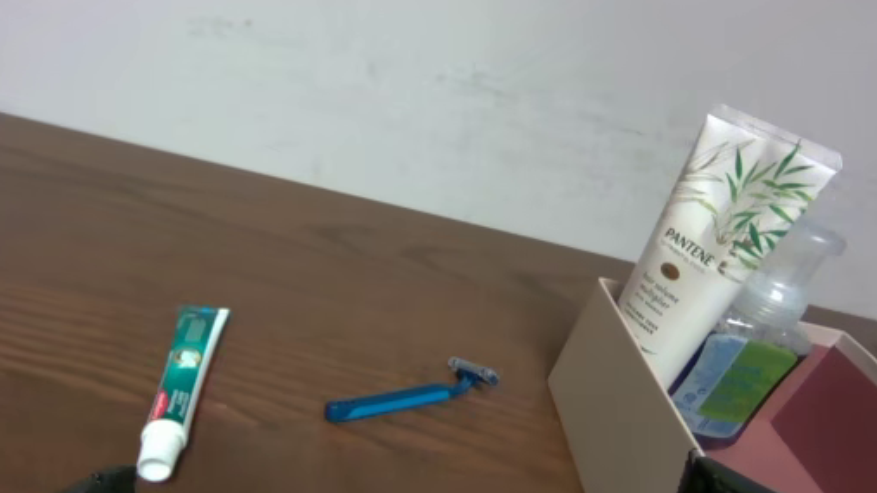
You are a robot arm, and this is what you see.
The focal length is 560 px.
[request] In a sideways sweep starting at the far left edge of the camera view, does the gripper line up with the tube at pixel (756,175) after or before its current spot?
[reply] after
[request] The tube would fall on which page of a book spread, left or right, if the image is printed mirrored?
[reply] left
